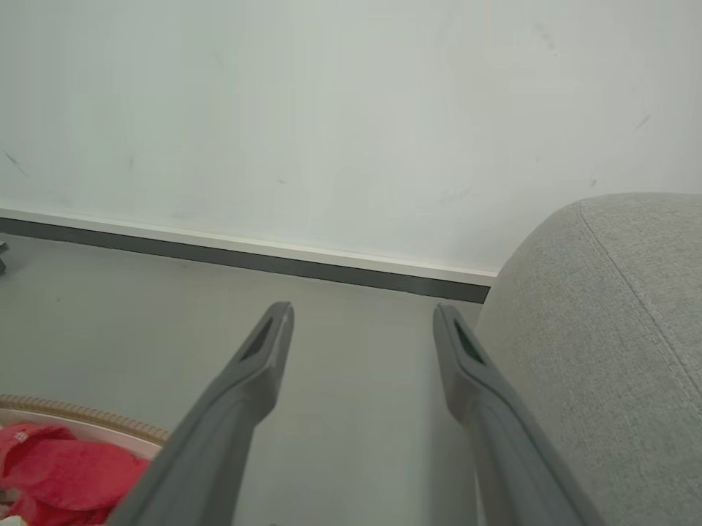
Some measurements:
- camera proximity pixel (264,296) vs pixel (266,38): pixel (266,38)
- camera proximity pixel (330,360) vs pixel (329,502): pixel (329,502)
- camera proximity pixel (258,112) vs pixel (123,153): pixel (258,112)
- pixel (602,184) z distance from camera: 51 centimeters
- distance between pixel (330,360) and pixel (258,112): 40 centimeters
